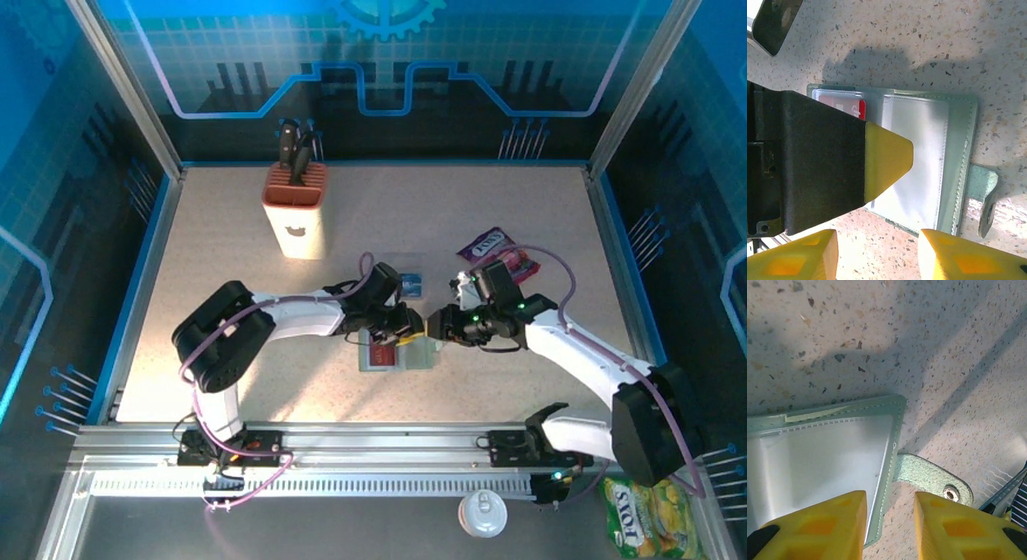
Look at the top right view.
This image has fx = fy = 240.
### The credit card @ 852,102: how far in front of the fingers, along the direction the hand points (m)? Leave out the unit.
0.117

### Exercise: find the lateral displacement from the fingertips to the credit card @ 852,102. Give it in m. Leave out the unit. Use signs: + is left.
0.019

### Find how much the credit card @ 852,102 is above or below the end effector axis, per the wrist camera. Give it in m. Leave out the unit. Count down as positive.
-0.023

